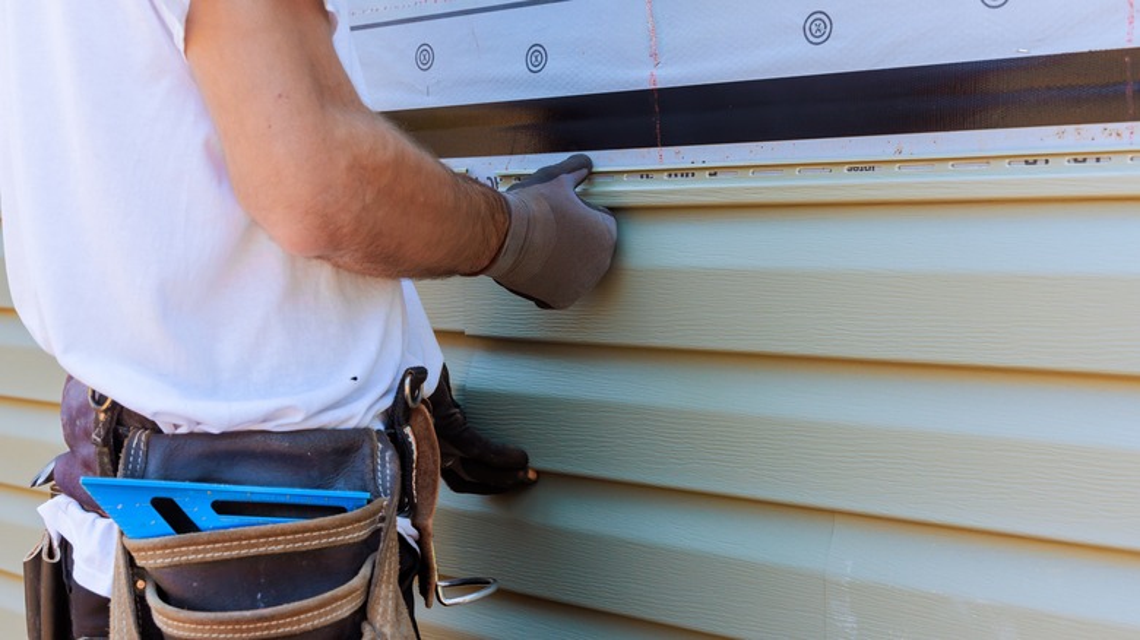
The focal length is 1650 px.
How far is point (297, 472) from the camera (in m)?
1.138
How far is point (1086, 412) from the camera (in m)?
1.191
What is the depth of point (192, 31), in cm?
104.6
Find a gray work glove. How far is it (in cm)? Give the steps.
Position in the image: (554, 237)
Edges: (542, 307), (570, 157)
Apparent size = sqrt((570 - 542)**2 + (307 - 157)**2) = 153 px
Real size ~ 12.0 cm
Distance from the camera = focal length * real size / apparent size = 1650 * 12.0 / 153 = 129.4 cm
